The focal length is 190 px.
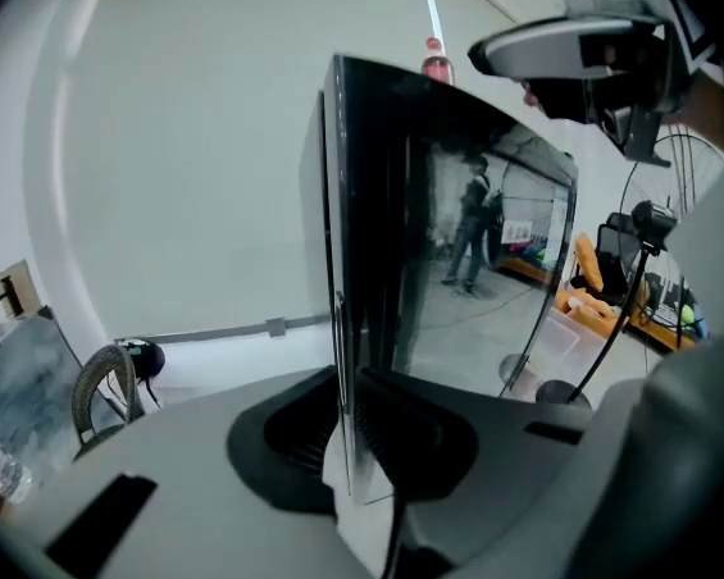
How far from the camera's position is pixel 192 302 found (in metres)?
0.629

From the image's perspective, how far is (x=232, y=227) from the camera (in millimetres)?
568

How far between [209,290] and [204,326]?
7.59 inches

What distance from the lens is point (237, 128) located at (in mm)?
428

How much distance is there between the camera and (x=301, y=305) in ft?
2.712

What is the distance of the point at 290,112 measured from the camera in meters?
0.464

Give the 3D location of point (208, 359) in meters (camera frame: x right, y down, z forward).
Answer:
(-0.645, 0.309, 0.659)

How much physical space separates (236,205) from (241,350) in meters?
0.597

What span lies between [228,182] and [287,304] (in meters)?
0.528

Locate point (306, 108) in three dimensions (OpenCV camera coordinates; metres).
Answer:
(-0.174, -0.607, 0.475)

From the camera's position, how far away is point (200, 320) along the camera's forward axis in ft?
2.226

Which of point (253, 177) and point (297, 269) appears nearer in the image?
point (253, 177)

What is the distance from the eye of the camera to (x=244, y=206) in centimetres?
55.3

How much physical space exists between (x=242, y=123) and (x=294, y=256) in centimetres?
50.9

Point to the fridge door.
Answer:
[474, 261]

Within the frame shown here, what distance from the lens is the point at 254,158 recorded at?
494mm

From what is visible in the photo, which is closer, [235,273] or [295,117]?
[295,117]

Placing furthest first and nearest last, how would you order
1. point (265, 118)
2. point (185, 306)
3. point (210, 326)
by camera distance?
point (210, 326)
point (185, 306)
point (265, 118)
